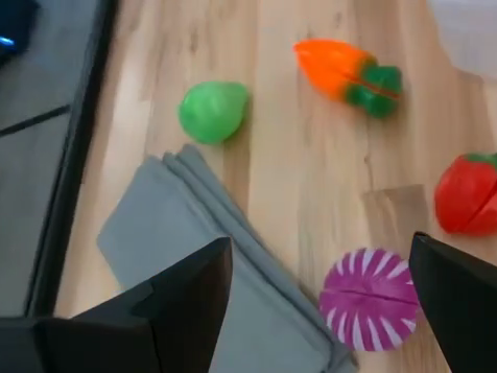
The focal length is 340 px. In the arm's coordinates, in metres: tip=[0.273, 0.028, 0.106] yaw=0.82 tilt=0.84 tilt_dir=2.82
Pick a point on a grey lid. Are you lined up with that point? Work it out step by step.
Grey lid: at (253, 313)
Spot straight below the gripper: (371, 281)
Error right in the picture ≈ -0.083 m
Error up in the picture ≈ -0.012 m
Picture right, in the arm's axes = (cos(yaw), sin(yaw)) = (cos(0.82), sin(0.82)) = (0.682, 0.731)
Picture up, in the arm's axes = (-sin(yaw), cos(yaw)) = (-0.731, 0.682)
Move = error right · picture right + error up · picture up = -0.083 · (0.682, 0.731) + (-0.012) · (-0.731, 0.682) = (-0.048, -0.069) m
New position = tip + move = (0.273, 0.028) + (-0.048, -0.069) = (0.225, -0.041) m
Distance to move = √((-0.048)² + (-0.069)²) = 0.084 m
Lined up (within 0.02 m)? 0.084 ≥ 0.02, so no
